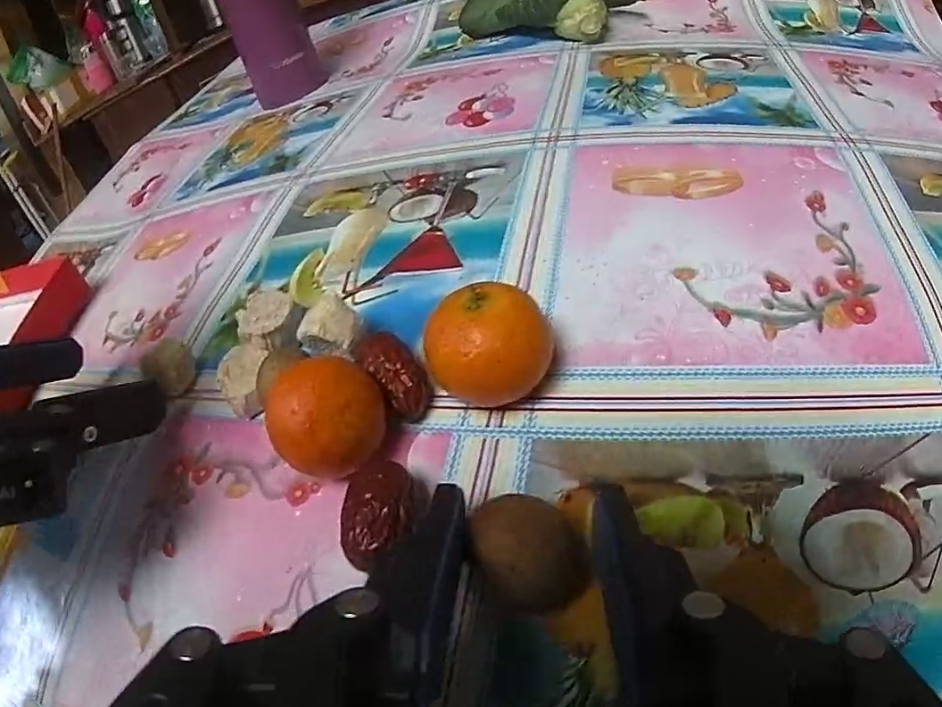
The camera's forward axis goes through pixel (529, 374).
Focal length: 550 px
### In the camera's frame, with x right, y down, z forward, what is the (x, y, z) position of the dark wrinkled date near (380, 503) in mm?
-35, 33, 126

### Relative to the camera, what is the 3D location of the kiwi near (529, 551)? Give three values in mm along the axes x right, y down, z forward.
1, 38, 109

